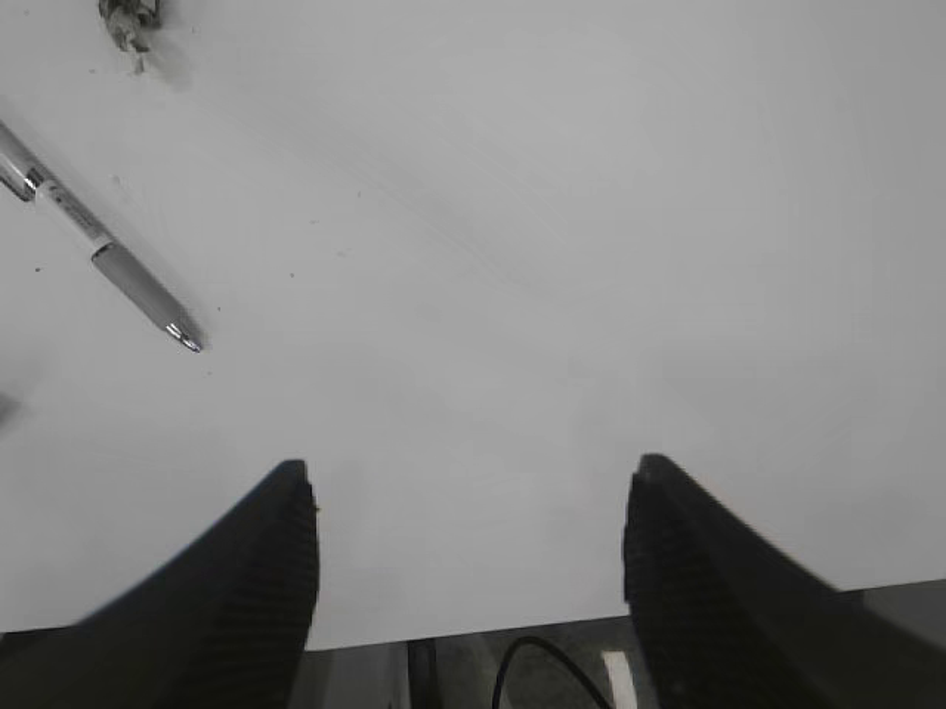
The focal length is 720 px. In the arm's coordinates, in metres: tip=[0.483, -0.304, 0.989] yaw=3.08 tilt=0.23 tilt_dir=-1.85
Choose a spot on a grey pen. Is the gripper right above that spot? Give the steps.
Grey pen: pixel (24, 173)
Spot straight below the gripper: (437, 292)
Offset right in the image ≈ -0.163 m
Offset up in the image ≈ 0.050 m
Image right, in the arm's axes = (cos(yaw), sin(yaw)) = (cos(3.08), sin(3.08)) = (-0.998, 0.062)
Image up, in the arm's axes = (-sin(yaw), cos(yaw)) = (-0.062, -0.998)
Move = offset right × image right + offset up × image up = -0.163 × (-0.998, 0.062) + 0.050 × (-0.062, -0.998) = (0.160, -0.060) m
Goal = tip + move = (0.483, -0.304) + (0.160, -0.060) = (0.643, -0.364) m
Length of the move = √(0.160² + (-0.060)²) = 0.171 m
Lined up (within 0.02 m)? 0.171 ≥ 0.02, so no
